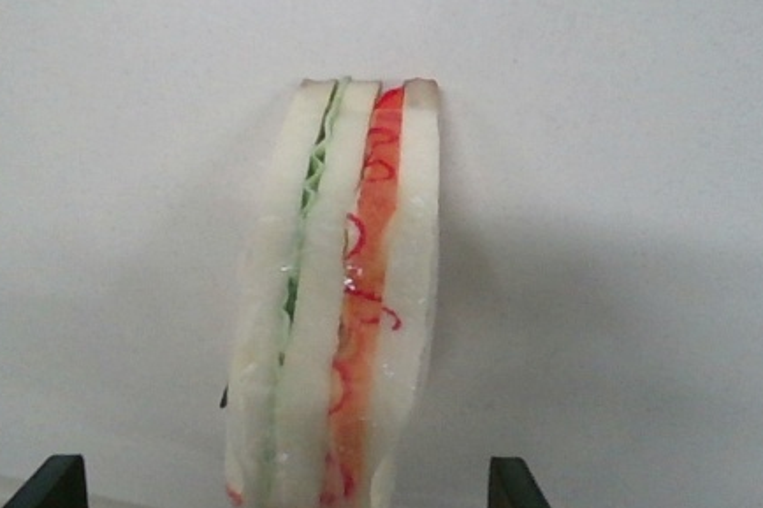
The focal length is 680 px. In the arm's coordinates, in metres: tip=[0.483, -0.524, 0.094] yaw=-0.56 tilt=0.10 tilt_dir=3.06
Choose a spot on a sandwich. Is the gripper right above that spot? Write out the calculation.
Sandwich: pixel (336, 327)
Spot straight below the gripper: (293, 466)
Offset right in the image: about 0.010 m
Offset up in the image: about 0.031 m
Image right, in the arm's axes = (cos(yaw), sin(yaw)) = (cos(-0.56), sin(-0.56)) = (0.847, -0.531)
Image up, in the arm's axes = (-sin(yaw), cos(yaw)) = (0.531, 0.847)
Move = offset right * image right + offset up * image up = 0.010 * (0.847, -0.531) + 0.031 * (0.531, 0.847) = (0.025, 0.021) m
Target = tip + move = (0.483, -0.524) + (0.025, 0.021) = (0.508, -0.503) m
Distance to move = sqrt(0.025^2 + 0.021^2) = 0.033 m
Lined up (within 0.02 m)? 0.033 >= 0.02, so no
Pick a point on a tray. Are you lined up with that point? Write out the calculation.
Tray: pixel (60, 132)
Spot straight below the gripper: (293, 466)
Offset right in the image: about -0.096 m
Offset up in the image: about 0.076 m
Image right, in the arm's axes = (cos(yaw), sin(yaw)) = (cos(-0.56), sin(-0.56)) = (0.847, -0.531)
Image up, in the arm's axes = (-sin(yaw), cos(yaw)) = (0.531, 0.847)
Move = offset right * image right + offset up * image up = -0.096 * (0.847, -0.531) + 0.076 * (0.531, 0.847) = (-0.041, 0.115) m
Target = tip + move = (0.483, -0.524) + (-0.041, 0.115) = (0.442, -0.409) m
Distance to move = sqrt((-0.041)^2 + 0.115^2) = 0.122 m
Lined up (within 0.02 m)? 0.122 >= 0.02, so no
